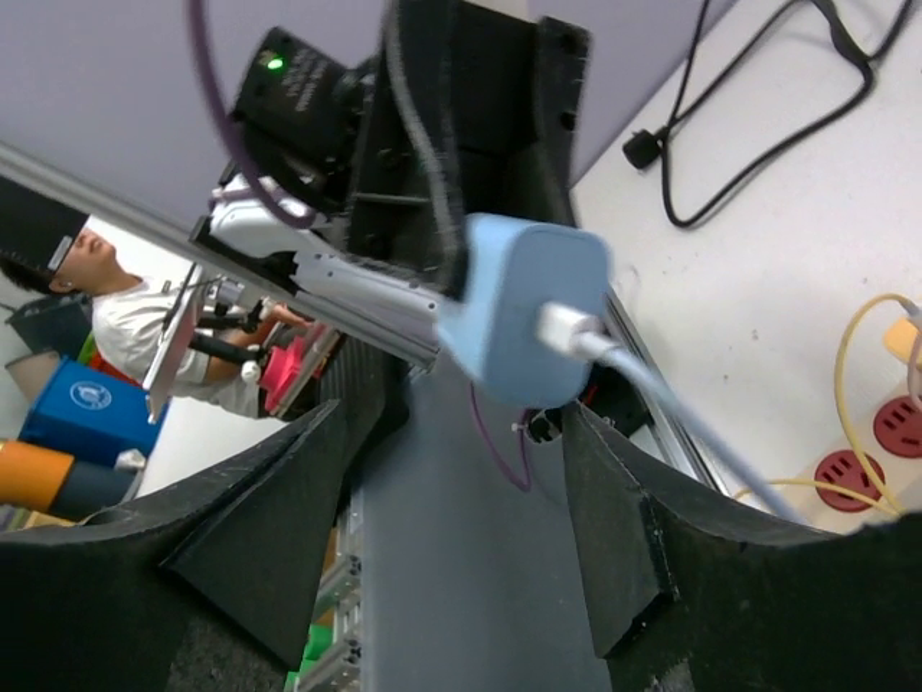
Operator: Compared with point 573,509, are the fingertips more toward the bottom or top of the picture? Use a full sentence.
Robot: The fingertips are nearer the top of the picture than point 573,509.
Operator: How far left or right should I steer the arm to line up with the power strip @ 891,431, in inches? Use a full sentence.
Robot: The left-right offset of the power strip @ 891,431 with respect to the end effector is 9.6 inches right.
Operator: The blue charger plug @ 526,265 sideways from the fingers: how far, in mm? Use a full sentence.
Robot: The lateral shift required before the jaws line up with the blue charger plug @ 526,265 is 17 millimetres right.
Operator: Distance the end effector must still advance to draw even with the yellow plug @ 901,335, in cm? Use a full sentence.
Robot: In the pointing direction, the distance still to close between the jaws and the yellow plug @ 901,335 is 11.2 centimetres.
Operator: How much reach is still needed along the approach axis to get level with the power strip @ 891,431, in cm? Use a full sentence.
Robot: Looking down the gripper's axis, the fingertips are behind the power strip @ 891,431 by 8.6 centimetres.
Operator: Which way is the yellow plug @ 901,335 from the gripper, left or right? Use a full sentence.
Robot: The side of the gripper that the yellow plug @ 901,335 is on is the right.
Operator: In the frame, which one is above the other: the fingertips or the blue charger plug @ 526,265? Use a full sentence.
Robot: In the frame, the blue charger plug @ 526,265 is above the fingertips.
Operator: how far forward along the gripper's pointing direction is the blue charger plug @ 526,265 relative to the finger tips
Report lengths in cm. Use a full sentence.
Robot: In the pointing direction, the distance still to close between the jaws and the blue charger plug @ 526,265 is 1.3 centimetres.
